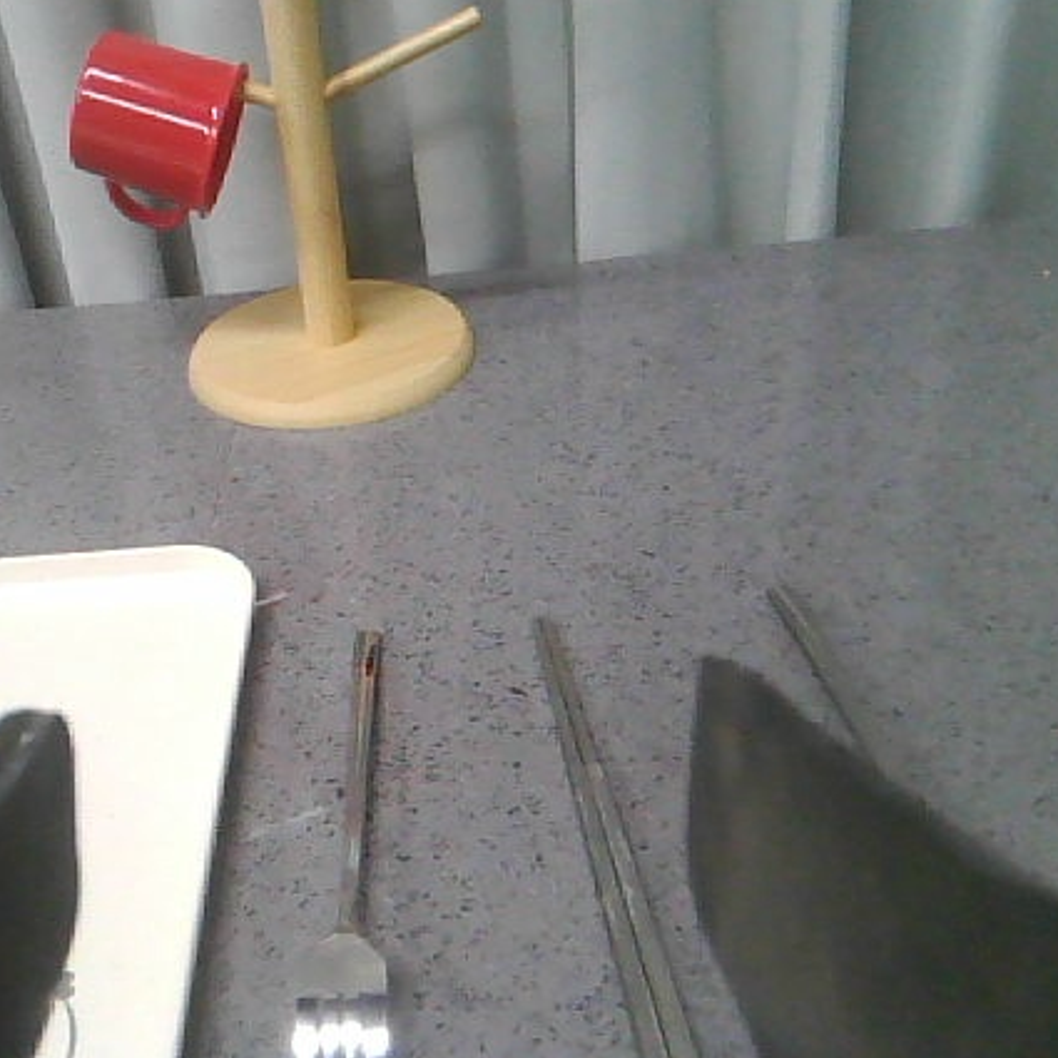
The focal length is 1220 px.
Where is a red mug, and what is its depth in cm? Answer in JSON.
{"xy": [155, 120], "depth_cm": 54.6}
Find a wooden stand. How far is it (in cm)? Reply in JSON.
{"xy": [327, 352], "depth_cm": 62.5}
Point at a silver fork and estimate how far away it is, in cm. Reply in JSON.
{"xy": [342, 982], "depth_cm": 33.2}
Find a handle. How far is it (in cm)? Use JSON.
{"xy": [369, 643], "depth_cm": 44.5}
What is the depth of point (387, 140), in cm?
70.8
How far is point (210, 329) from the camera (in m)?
0.662
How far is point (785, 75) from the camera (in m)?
0.670
